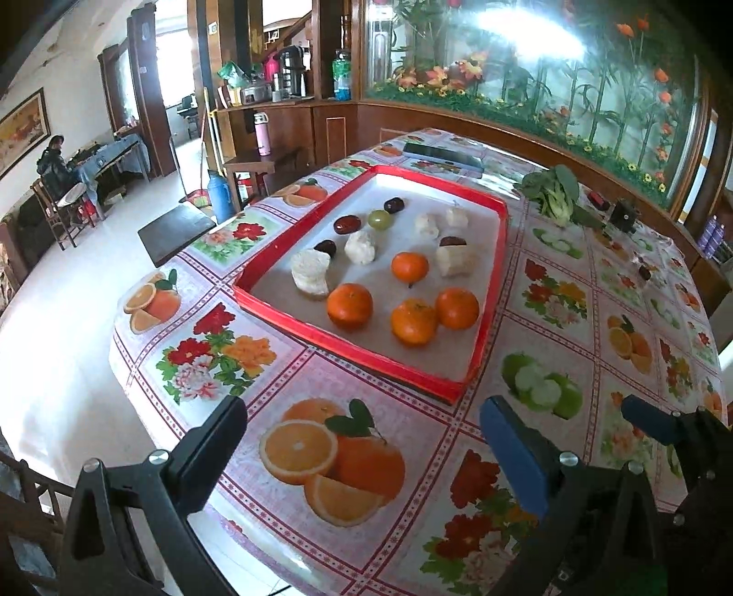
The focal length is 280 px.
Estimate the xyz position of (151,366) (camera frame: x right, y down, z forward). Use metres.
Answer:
(-0.181, 0.044, 0.189)

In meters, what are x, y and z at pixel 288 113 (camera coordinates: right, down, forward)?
(-0.409, -1.107, 1.217)

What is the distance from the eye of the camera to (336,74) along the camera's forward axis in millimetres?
1064

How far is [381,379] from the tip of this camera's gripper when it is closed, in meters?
0.07

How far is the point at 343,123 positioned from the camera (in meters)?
1.26

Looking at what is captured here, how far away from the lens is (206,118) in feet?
4.77

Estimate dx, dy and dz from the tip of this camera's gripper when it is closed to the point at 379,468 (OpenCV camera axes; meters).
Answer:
(0.010, 0.059, 0.025)

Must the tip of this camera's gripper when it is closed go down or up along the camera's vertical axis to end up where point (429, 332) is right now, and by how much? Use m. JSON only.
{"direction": "up", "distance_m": 0.023}

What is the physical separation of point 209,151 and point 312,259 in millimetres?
2223

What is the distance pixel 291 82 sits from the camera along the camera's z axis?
1272 millimetres

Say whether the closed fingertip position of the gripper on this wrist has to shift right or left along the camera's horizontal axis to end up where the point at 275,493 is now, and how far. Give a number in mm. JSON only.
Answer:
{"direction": "left", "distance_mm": 53}

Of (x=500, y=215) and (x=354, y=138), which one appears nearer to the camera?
(x=500, y=215)

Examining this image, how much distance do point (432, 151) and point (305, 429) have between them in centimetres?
55.4

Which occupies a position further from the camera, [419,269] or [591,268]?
[591,268]

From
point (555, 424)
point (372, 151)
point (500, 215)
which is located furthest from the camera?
point (372, 151)

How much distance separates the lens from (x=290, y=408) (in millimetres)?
180

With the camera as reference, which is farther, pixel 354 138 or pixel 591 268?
pixel 354 138

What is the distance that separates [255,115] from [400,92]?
0.75 metres

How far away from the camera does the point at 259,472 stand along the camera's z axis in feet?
0.48

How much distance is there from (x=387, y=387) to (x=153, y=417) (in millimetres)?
186

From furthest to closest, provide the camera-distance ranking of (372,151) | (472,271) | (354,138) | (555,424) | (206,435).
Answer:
1. (354,138)
2. (372,151)
3. (472,271)
4. (555,424)
5. (206,435)

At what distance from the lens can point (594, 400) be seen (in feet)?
0.60

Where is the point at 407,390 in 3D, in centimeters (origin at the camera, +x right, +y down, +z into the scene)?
(3.2, 5.4, 19.6)

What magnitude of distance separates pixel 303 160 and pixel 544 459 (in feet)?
5.57

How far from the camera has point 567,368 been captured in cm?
20.4

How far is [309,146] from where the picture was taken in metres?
1.35

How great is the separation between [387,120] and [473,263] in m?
1.33
